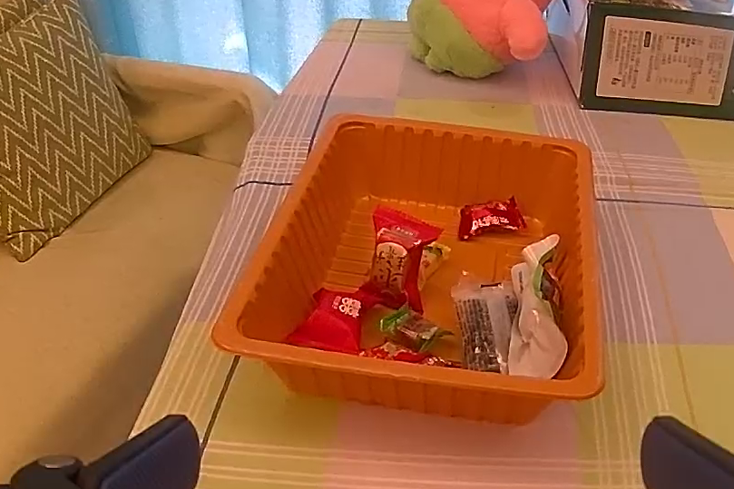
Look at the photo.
The ribbed orange plastic tray at x=426, y=169 measures 0.214 m across.
Given the ribbed orange plastic tray at x=426, y=169 and the zigzag cushion at x=28, y=112, the farther one from the lens is the zigzag cushion.
In this image, the depth of the red snack packet at x=492, y=214 is roughly 0.545 m.
